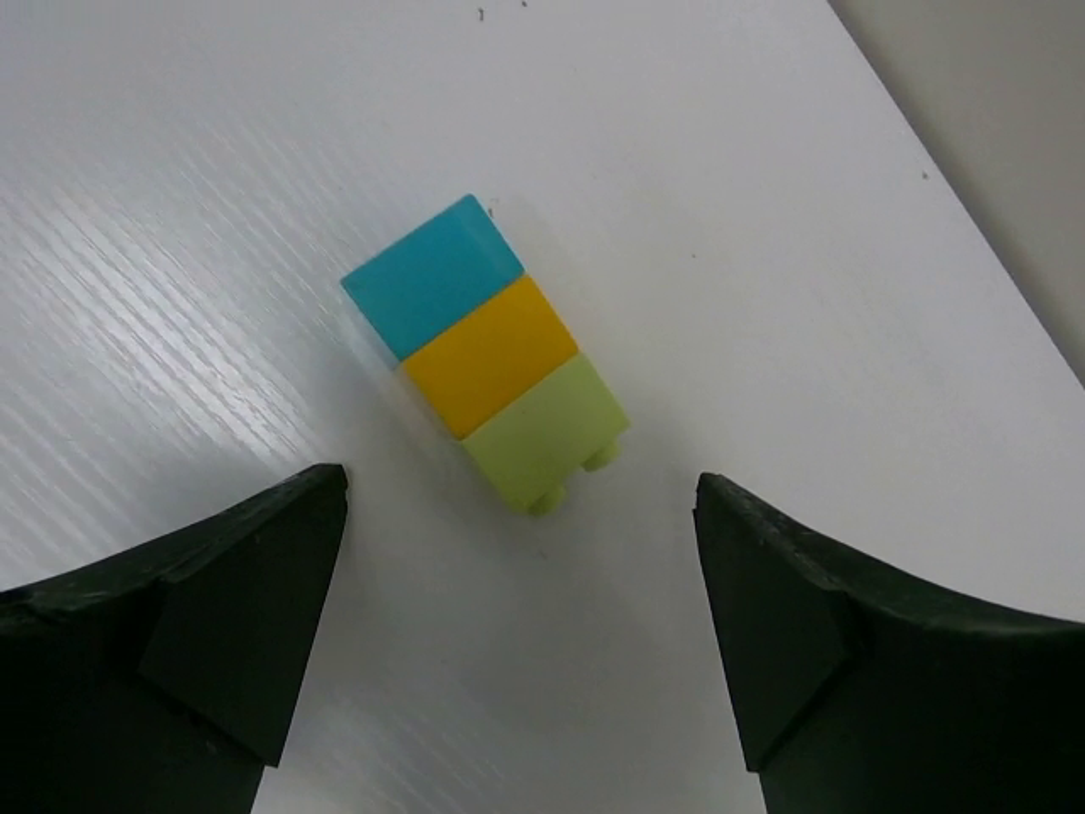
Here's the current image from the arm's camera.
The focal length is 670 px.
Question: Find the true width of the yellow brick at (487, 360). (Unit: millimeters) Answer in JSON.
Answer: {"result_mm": 19}

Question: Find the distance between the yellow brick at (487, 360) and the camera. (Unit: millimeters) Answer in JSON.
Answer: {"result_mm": 133}

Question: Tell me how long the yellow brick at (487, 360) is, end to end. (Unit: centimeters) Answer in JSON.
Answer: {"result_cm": 3.1}

